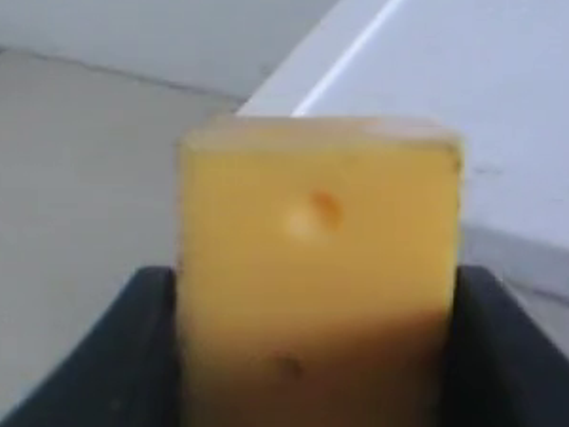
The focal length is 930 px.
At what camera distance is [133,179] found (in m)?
0.686

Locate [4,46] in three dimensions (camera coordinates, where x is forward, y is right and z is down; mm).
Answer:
(873, -262, -156)

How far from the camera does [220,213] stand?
0.323 ft

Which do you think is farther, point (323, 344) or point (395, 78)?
point (395, 78)

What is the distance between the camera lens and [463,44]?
11.34 inches

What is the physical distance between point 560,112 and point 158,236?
415 mm

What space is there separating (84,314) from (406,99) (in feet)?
1.229

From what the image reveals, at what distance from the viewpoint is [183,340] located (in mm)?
106

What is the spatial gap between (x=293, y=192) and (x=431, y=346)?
2.3 cm

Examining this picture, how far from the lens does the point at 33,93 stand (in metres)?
0.813

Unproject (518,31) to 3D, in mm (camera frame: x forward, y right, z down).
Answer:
(285, 73, -56)

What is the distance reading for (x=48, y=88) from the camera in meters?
0.815

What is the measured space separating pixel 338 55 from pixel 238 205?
0.207m

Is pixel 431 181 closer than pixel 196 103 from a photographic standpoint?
Yes

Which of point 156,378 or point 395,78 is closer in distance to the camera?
point 156,378

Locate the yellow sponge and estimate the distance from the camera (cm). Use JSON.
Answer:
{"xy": [315, 298], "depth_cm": 10.1}

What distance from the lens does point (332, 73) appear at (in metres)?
0.293

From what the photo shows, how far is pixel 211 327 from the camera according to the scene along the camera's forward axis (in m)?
0.103
